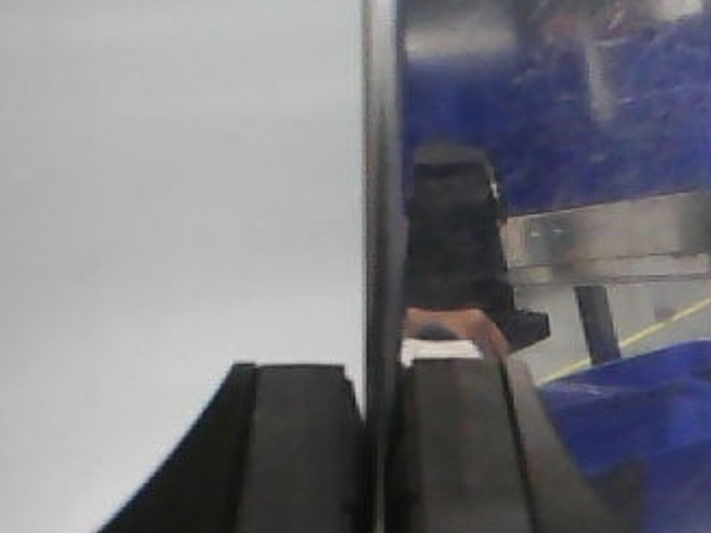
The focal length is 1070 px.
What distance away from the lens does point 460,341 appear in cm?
14.3

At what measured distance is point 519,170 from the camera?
0.553 ft

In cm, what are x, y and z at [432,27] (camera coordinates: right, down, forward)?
(1.1, -3.5, 15.5)

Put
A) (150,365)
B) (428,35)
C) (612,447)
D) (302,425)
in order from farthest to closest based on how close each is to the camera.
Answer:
(150,365)
(612,447)
(428,35)
(302,425)

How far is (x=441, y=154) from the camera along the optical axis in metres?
0.159

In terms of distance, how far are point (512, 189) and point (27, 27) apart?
1529 millimetres

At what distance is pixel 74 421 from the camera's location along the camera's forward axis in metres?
1.331

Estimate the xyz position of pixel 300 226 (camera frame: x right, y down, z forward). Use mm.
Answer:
(-81, -58, 1571)

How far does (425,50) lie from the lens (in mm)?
154

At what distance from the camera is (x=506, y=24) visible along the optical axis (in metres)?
0.161

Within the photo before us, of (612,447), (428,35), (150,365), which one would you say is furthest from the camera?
(150,365)

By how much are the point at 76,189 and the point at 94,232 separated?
0.246ft

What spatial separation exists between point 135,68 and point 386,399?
152.2cm

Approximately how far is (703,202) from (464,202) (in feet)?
0.163

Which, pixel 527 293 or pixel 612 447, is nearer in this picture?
pixel 527 293

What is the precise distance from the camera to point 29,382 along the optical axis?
1346mm

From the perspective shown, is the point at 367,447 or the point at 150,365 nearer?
the point at 367,447

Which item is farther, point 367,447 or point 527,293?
point 527,293

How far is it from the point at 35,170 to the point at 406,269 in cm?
142.9

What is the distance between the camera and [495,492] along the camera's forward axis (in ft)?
0.299

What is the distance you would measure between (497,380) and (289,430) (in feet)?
0.070

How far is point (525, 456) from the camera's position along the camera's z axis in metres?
0.096

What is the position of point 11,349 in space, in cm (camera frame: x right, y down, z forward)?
(-42.7, 10.1, 136.9)
